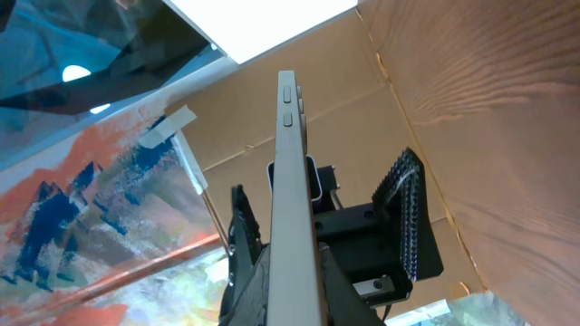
The camera's distance to pixel <529, 215> comes out to 0.409 metres.
The camera sees pixel <128, 23> at a depth of 0.588 metres.
Pixel <405, 273> appears at a camera distance of 0.192 metres.
Taking depth into account, pixel <128, 23> and pixel <218, 33> are 0.179 metres apart.
